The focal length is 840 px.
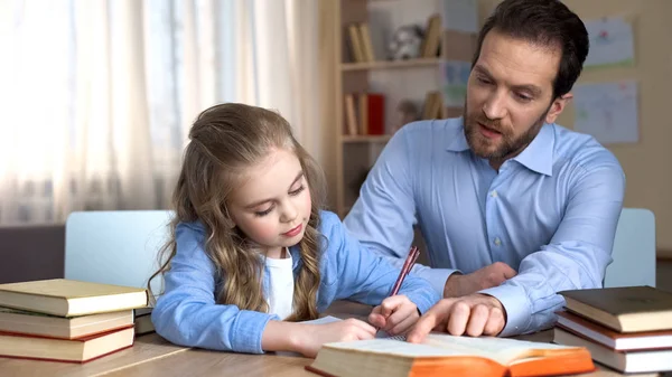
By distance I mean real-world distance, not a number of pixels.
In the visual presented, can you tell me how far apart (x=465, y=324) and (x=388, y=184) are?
89 cm

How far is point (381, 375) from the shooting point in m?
0.93

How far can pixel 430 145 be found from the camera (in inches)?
81.6

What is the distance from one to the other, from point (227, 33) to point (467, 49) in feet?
4.42

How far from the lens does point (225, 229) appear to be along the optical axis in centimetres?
136

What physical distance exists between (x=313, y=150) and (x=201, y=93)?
1.07 metres

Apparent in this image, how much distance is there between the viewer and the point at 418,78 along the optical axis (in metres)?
4.98

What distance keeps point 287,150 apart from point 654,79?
323 centimetres

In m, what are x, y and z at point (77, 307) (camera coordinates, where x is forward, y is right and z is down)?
(1.12, -0.34, 0.16)

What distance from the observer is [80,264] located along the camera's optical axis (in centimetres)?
215

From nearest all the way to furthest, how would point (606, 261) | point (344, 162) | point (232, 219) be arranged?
1. point (232, 219)
2. point (606, 261)
3. point (344, 162)

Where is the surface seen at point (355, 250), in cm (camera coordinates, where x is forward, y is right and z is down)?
(152, 4, 11)

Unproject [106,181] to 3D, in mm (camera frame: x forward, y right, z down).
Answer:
(3441, -933, -27)

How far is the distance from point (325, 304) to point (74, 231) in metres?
0.92

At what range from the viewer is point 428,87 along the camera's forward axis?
4949 mm

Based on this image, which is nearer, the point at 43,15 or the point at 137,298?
the point at 137,298

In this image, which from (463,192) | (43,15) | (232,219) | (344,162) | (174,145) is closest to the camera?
(232,219)

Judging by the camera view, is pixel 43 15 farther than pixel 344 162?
No

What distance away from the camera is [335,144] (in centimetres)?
518

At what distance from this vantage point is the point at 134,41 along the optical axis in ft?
11.6

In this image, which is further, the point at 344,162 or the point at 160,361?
the point at 344,162

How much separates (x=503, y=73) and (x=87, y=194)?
2083mm

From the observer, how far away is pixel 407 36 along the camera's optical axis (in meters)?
4.72
